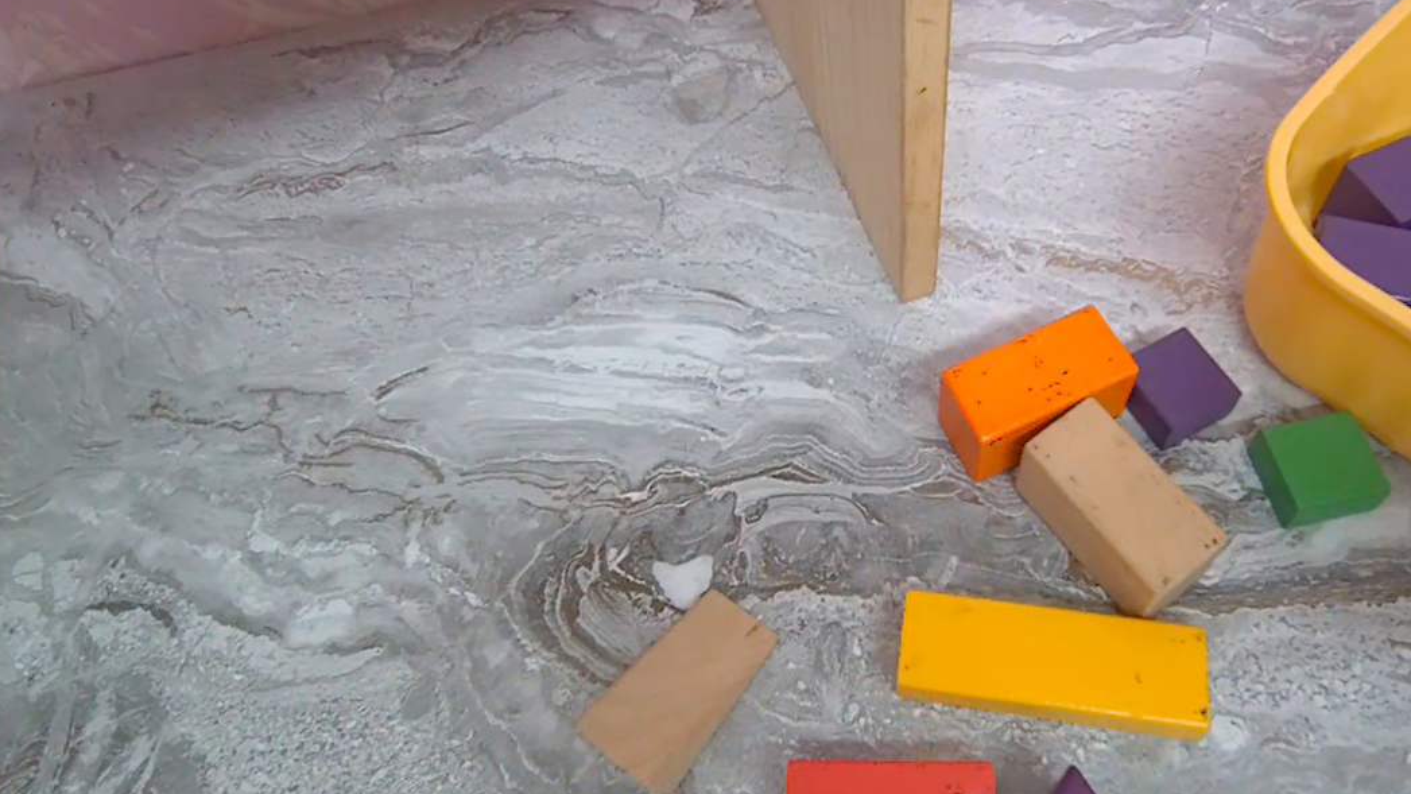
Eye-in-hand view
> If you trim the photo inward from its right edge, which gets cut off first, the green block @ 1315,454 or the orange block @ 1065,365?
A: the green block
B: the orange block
A
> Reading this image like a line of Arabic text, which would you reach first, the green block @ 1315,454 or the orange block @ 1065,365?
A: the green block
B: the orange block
A
